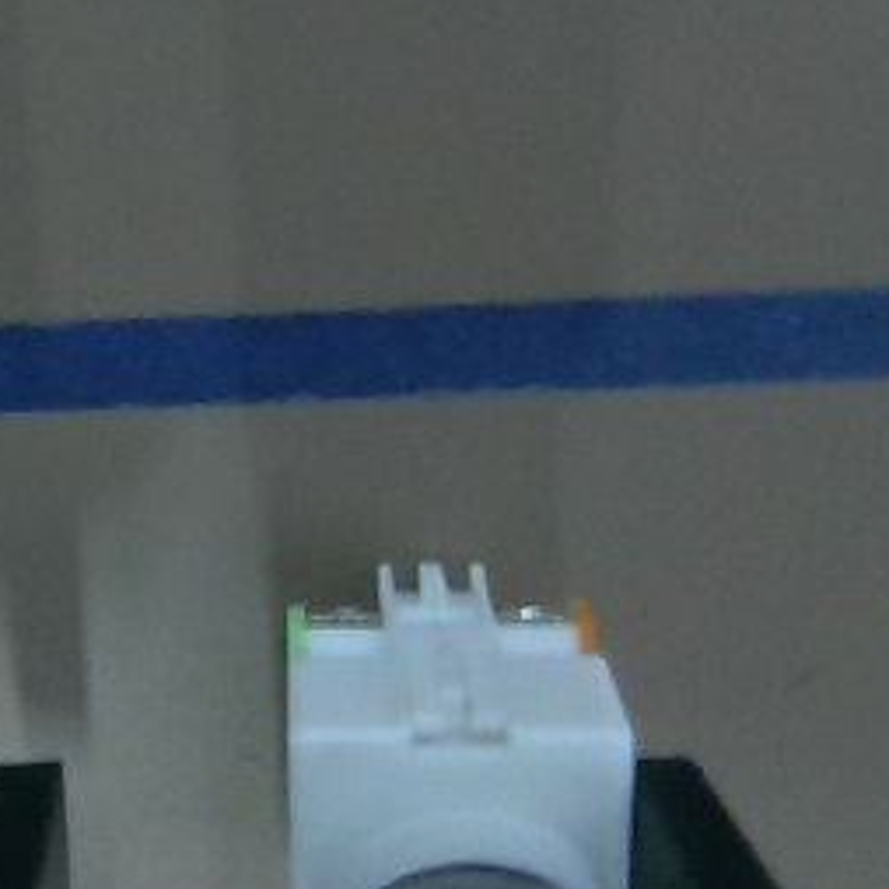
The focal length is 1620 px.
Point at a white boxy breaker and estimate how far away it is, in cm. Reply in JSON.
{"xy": [460, 743], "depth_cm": 15.0}
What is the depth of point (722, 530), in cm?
17.2
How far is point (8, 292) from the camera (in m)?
0.169
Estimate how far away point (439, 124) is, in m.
0.164
